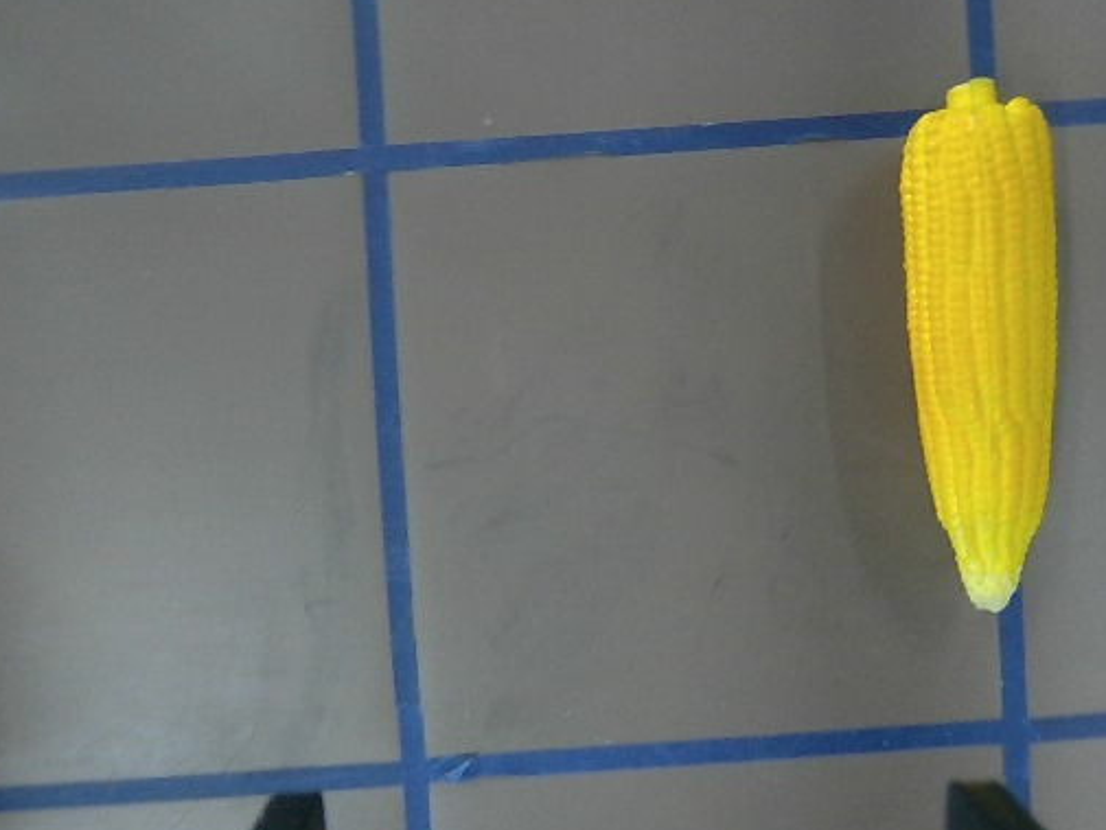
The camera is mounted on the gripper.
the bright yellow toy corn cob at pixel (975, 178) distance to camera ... 34.5 centimetres
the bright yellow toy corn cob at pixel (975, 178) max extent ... 18.9 centimetres
